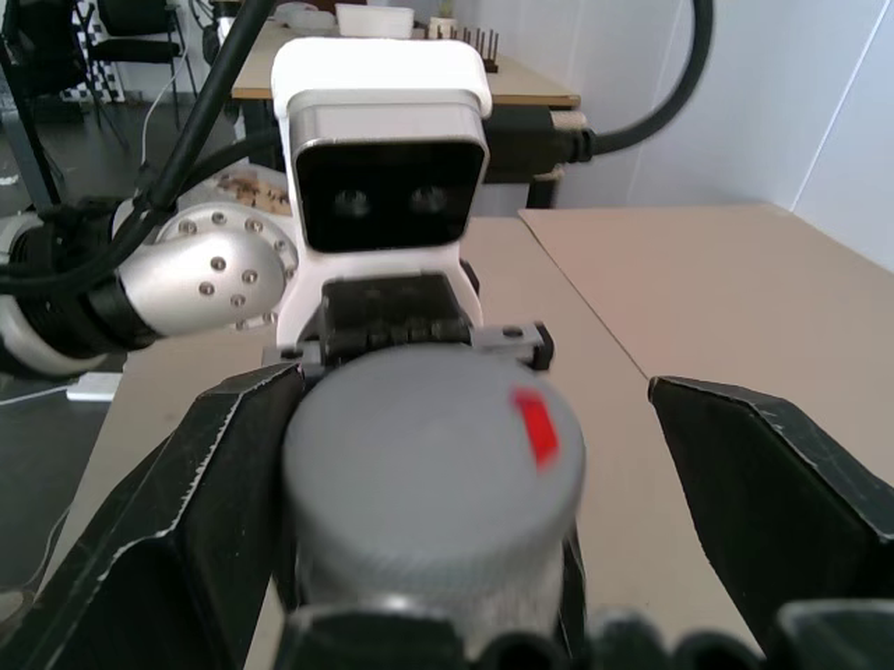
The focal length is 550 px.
To pick up the grey lid, how wide is it across?
Answer:
Looks like 43 millimetres.
How far back from the lens is the grey lid?
Answer:
It's roughly 79 millimetres from the lens.
